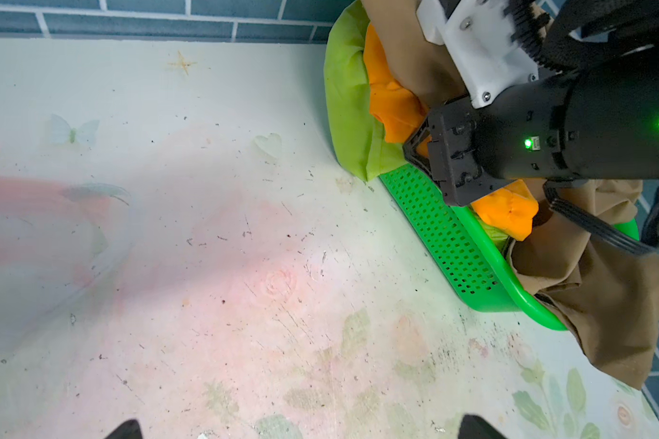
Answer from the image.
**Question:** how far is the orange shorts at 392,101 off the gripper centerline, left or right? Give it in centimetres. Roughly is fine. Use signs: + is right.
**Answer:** +8

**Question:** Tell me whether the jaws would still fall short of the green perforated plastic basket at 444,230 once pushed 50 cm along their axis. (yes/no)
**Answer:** No

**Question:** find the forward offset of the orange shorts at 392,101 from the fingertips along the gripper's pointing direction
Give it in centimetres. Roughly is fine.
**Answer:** 23

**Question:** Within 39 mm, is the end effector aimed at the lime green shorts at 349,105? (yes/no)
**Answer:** No

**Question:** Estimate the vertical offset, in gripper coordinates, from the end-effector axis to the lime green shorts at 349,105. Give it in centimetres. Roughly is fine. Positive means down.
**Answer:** -5

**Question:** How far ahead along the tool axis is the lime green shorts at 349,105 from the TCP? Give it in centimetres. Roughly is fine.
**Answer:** 31

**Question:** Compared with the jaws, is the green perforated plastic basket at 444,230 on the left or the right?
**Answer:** right

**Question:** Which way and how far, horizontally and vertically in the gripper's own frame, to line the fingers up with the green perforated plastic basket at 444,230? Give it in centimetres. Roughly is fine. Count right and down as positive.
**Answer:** +17, +6

